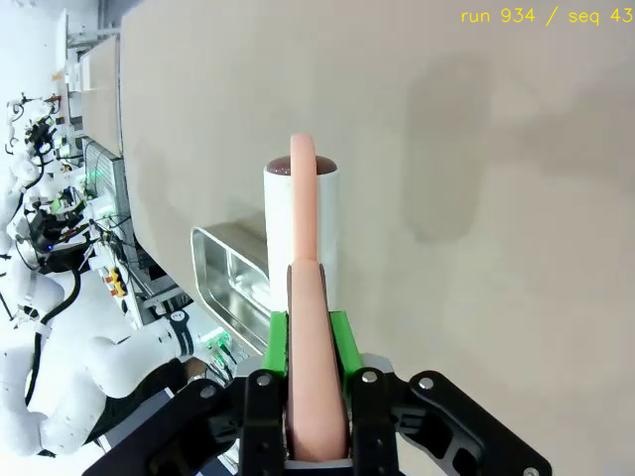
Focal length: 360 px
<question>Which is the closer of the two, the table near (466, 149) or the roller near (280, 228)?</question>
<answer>I'd say the roller.</answer>
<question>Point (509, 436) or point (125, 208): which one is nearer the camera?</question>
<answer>That would be point (509, 436).</answer>
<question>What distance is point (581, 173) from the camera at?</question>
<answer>Roughly 18.2 centimetres from the viewpoint.</answer>
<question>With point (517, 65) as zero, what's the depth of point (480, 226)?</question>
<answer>5.7 centimetres.</answer>
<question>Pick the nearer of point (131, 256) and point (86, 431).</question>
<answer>point (86, 431)</answer>
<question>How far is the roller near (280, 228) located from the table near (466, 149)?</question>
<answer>Around 14.9 centimetres, point to point.</answer>
